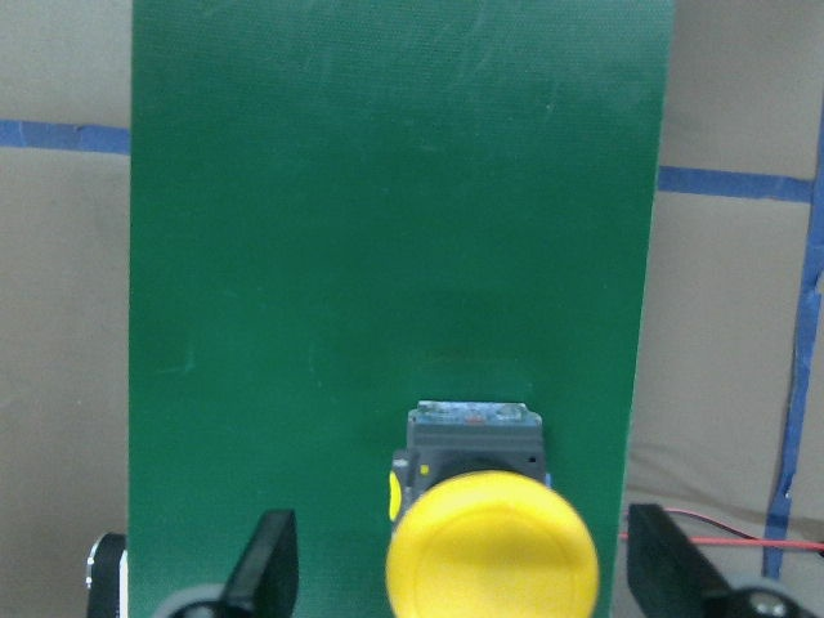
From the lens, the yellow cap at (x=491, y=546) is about 13 cm away.
